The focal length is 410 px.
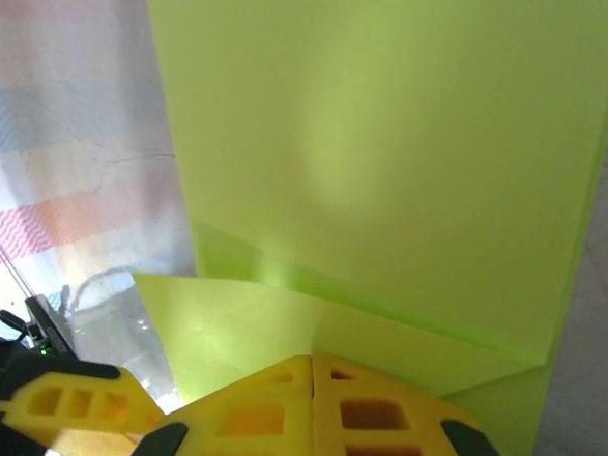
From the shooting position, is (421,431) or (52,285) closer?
(421,431)

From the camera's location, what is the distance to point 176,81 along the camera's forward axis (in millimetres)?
105

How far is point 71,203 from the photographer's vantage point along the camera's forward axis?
0.706 ft

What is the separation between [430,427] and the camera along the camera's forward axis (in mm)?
61

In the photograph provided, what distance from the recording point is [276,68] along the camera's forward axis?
0.257ft

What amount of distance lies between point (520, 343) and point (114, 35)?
0.430 feet

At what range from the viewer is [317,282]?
9.1 cm

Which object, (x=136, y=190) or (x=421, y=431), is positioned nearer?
(x=421, y=431)

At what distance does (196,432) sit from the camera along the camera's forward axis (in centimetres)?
6.1

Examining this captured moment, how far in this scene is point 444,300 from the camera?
0.224 feet

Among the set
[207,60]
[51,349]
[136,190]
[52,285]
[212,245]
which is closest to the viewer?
[207,60]

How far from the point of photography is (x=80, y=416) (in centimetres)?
15.4

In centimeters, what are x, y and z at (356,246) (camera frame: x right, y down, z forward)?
(1.0, 0.3, 7.9)

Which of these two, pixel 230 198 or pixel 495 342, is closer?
pixel 495 342

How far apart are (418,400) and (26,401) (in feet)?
0.487

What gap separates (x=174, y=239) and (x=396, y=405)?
0.309 feet

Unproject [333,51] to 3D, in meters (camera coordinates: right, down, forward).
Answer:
(0.005, -0.030, 0.068)

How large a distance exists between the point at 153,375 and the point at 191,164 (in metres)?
0.145

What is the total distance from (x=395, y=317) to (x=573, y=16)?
0.053 meters

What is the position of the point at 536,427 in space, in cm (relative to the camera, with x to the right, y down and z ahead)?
(3.7, 3.1, 6.3)

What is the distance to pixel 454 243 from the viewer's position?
0.208 ft

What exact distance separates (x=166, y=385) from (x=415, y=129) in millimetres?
189

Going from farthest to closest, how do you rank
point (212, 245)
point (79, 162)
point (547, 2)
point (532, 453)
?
point (79, 162)
point (212, 245)
point (532, 453)
point (547, 2)
